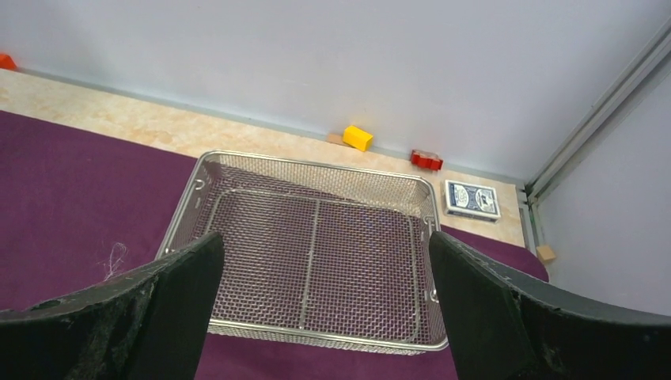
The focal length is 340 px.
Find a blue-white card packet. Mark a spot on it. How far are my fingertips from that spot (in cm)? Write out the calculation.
Where the fingertips would meet: pixel (326, 239), depth ~ 14.9 cm
Blue-white card packet: pixel (471, 198), depth ~ 57.7 cm
Ahead = object depth - fingertip depth = 57.7 - 14.9 = 42.8 cm
Right of the fingertips ~ 23.3 cm
Down from the fingertips ~ -1.0 cm
Distance = sqrt(ahead**2 + right**2 + down**2) = sqrt(42.8**2 + 23.3**2 + (-1.0)**2) = 48.7 cm
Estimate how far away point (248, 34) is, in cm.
55.6
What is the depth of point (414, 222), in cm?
54.8
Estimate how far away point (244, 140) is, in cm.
62.6
